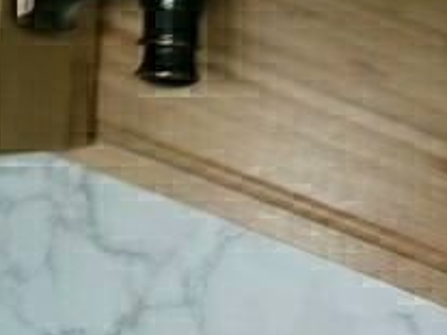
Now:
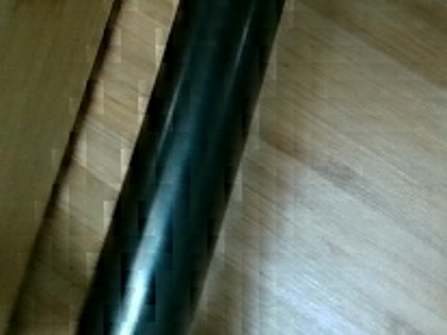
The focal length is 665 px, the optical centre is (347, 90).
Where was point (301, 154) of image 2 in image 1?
out of view
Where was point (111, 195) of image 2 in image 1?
out of view
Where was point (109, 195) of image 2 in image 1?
out of view
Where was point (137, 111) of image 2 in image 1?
out of view
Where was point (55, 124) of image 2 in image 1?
out of view
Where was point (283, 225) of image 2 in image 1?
out of view
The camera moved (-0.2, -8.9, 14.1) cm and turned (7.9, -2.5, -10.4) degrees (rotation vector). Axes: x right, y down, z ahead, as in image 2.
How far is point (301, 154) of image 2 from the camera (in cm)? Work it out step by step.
Match in image 1: out of view, so can't triangulate
Depth ≈ 20.7 cm
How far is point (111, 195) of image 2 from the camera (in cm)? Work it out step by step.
Match in image 1: out of view, so can't triangulate
Depth ≈ 20.5 cm
